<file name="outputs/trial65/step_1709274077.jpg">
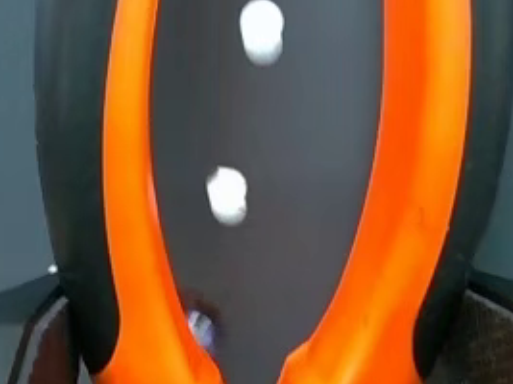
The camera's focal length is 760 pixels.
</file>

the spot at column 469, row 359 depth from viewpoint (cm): 8.9
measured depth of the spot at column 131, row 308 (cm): 8.2
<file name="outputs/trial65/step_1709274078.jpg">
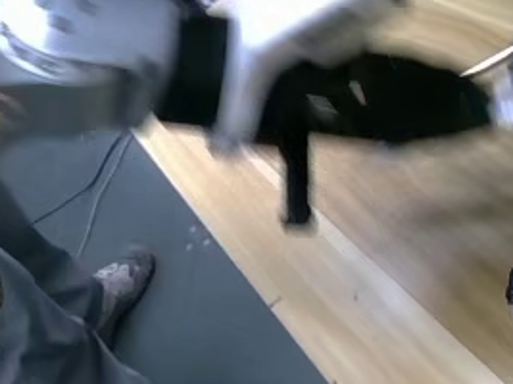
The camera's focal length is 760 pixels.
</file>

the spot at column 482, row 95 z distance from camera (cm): 31.8
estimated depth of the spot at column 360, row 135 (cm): 30.1
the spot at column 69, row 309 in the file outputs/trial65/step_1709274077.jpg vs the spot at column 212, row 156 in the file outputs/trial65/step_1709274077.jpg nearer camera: spot at column 69, row 309 in the file outputs/trial65/step_1709274077.jpg
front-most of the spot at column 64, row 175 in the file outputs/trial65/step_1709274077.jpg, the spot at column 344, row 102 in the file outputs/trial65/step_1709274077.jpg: spot at column 64, row 175 in the file outputs/trial65/step_1709274077.jpg
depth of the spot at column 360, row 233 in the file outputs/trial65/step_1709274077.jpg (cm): 8.8
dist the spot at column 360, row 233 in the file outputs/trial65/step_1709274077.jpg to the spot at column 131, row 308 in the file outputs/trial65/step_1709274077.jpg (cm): 2.7
